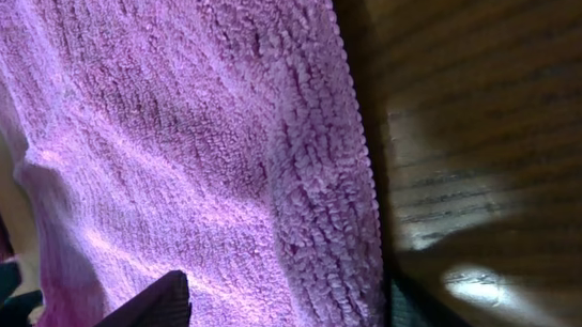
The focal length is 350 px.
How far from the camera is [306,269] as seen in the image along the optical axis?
91 millimetres

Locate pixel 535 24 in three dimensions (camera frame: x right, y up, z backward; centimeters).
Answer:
(4.2, 2.4, -6.1)

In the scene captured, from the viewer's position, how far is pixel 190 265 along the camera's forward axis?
142 mm

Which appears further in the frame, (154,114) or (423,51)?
(154,114)

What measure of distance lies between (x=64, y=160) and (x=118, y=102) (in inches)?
3.69

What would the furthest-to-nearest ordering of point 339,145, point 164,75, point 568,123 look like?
1. point 164,75
2. point 339,145
3. point 568,123

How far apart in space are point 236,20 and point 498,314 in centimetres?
9.5

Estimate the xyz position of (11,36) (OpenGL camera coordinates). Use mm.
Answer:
(-163, 74, -200)

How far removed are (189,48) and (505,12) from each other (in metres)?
0.083

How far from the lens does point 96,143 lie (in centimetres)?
16.6

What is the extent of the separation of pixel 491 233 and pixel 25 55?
241 mm

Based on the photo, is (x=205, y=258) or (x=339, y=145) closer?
(x=339, y=145)

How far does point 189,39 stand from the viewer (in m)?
0.105

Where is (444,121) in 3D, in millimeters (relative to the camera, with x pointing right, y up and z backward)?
(33, 9, -74)

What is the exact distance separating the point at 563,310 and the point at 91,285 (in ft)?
0.887

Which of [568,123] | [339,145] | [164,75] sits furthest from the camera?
[164,75]

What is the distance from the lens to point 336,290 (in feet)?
0.292

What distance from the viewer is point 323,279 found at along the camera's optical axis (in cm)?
9.0

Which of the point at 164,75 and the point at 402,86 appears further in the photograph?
the point at 164,75

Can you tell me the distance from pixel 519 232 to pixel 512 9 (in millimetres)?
43

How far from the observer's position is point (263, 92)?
91mm

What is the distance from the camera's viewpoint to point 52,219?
0.248 metres

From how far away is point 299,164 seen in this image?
0.088 metres
